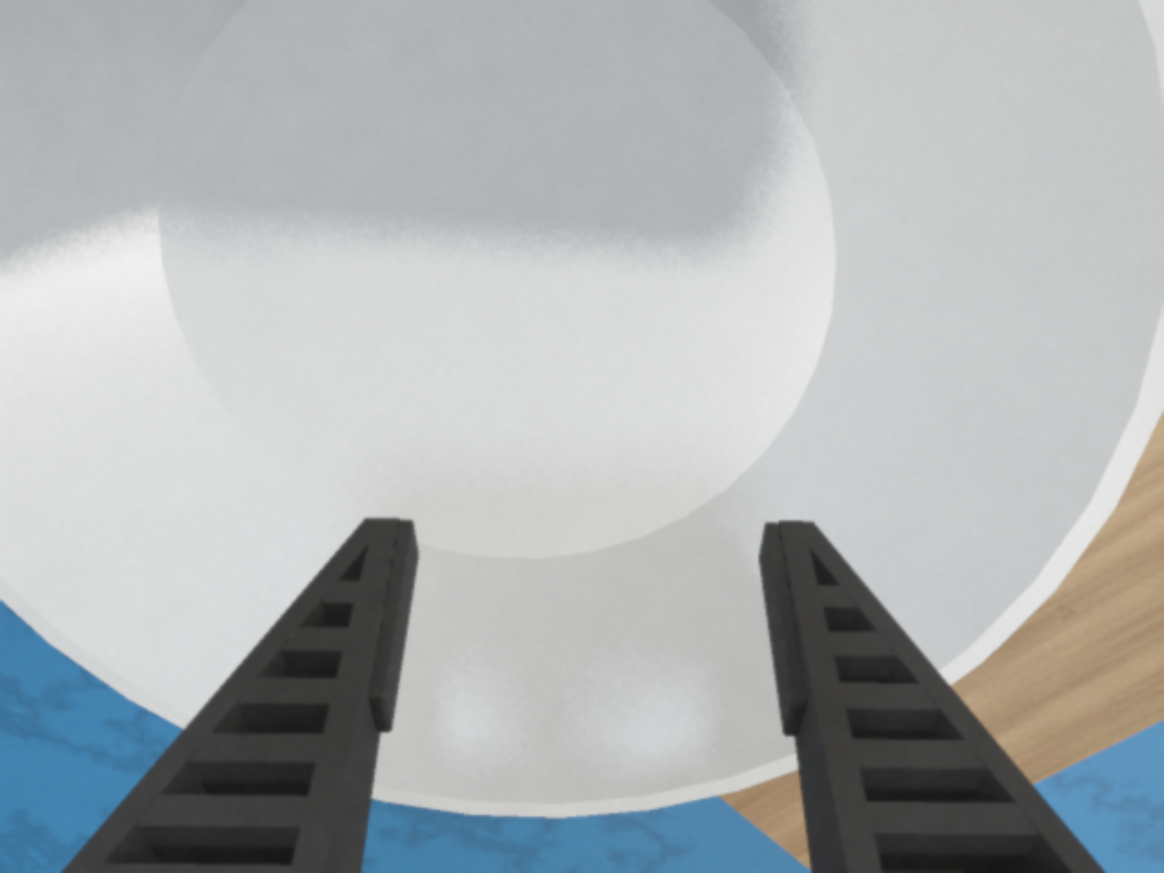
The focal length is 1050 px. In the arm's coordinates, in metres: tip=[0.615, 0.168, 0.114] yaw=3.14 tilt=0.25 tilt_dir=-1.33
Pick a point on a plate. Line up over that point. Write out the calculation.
Plate: at (568, 346)
Going straight down, the gripper lands at: (608, 363)
Gap right in the image ≈ -0.005 m
Gap up in the image ≈ 0.002 m
Image right, in the arm's axes = (cos(yaw), sin(yaw)) = (cos(3.14), sin(3.14)) = (-1.000, 0.002)
Image up, in the arm's axes = (-sin(yaw), cos(yaw)) = (-0.002, -1.000)
Move = gap right × image right + gap up × image up = -0.005 × (-1.000, 0.002) + 0.002 × (-0.002, -1.000) = (0.005, -0.002) m
New position = tip + move = (0.615, 0.168) + (0.005, -0.002) = (0.620, 0.166) m
Distance to move = √(0.005² + (-0.002)²) = 0.005 m
Lined up to begin with (within 0.02 m)? 0.005 < 0.02, so yes
